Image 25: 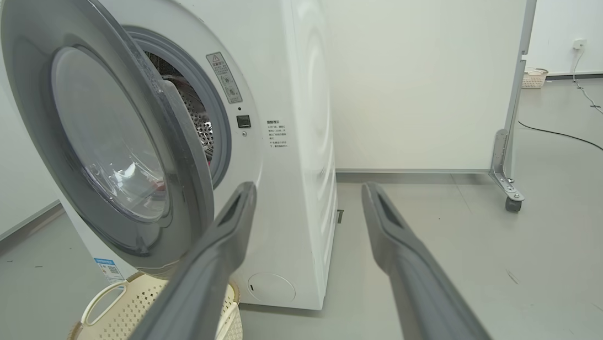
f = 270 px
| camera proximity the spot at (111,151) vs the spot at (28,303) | the spot at (111,151) |
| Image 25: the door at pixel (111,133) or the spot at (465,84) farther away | the spot at (465,84) |
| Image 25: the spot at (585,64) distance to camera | 221.5 cm |
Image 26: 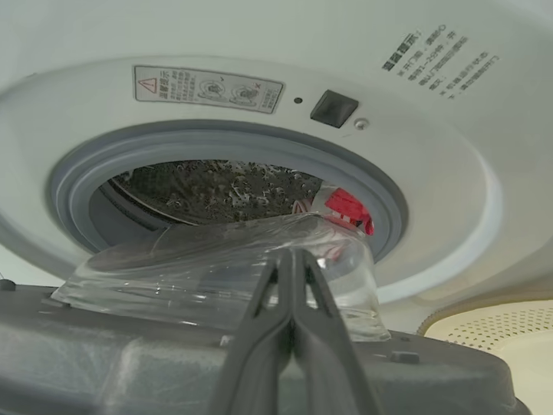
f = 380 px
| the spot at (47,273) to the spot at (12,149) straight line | 21.0 cm |
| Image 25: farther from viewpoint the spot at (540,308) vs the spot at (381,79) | the spot at (381,79) |
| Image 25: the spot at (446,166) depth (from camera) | 101.4 cm |
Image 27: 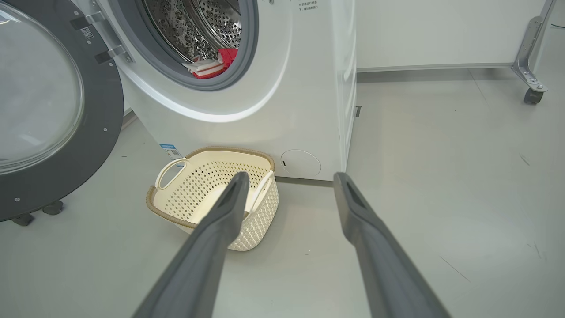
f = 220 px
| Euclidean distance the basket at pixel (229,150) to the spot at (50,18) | 41.4 cm |
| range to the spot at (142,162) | 90.4 cm |
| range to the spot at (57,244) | 64.9 cm |
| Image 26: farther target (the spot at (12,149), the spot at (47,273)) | the spot at (47,273) |
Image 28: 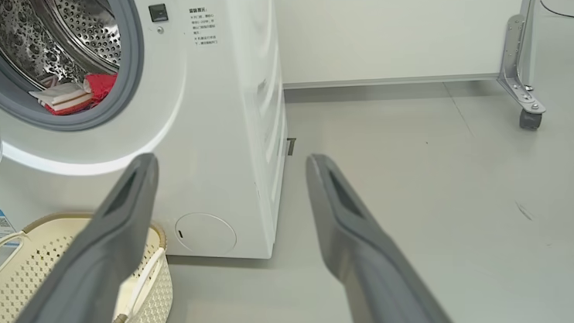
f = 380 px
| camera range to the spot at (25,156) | 57.2 cm |
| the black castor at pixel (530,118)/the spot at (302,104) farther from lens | the spot at (302,104) |
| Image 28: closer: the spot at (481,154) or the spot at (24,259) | the spot at (24,259) |
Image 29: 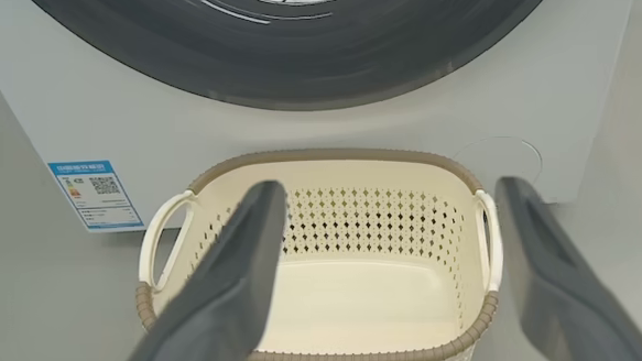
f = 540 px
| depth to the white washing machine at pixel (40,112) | 52.6 cm |
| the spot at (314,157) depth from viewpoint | 53.1 cm |
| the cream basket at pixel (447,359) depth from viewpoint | 36.7 cm |
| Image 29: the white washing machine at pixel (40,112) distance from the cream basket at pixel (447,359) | 42.1 cm |
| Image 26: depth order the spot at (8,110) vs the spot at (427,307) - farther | the spot at (427,307) |
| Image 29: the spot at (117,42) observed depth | 41.5 cm |
